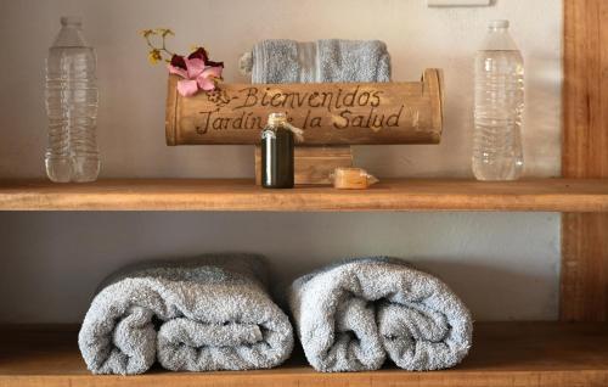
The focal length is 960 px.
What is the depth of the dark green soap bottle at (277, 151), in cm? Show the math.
Edges: (277, 113), (277, 188)
True span ≈ 12.5 cm
Span in the image = 188 - 113 = 75 px
Distance = focal length × true span / span in the image = 960 × 12.5 / 75 = 160.0 cm
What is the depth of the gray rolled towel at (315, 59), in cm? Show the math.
Edges: (240, 60), (391, 60)
True span ≈ 26.6 cm
Span in the image = 391 - 240 = 151 px
Distance = focal length × true span / span in the image = 960 × 26.6 / 151 = 169.1 cm
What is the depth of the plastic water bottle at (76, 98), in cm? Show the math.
Edges: (73, 17), (72, 182)
True span ≈ 30.8 cm
Span in the image = √((73 - 72)² + (182 - 17)²) = 165 px
Distance = focal length × true span / span in the image = 960 × 30.8 / 165 = 179.2 cm
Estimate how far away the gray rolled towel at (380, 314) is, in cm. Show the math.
Edges: (292, 317), (471, 314)
True span ≈ 28.4 cm
Span in the image = √((471 - 292)² + (317 - 314)²) = 179 px
Distance = focal length × true span / span in the image = 960 × 28.4 / 179 = 152.3 cm
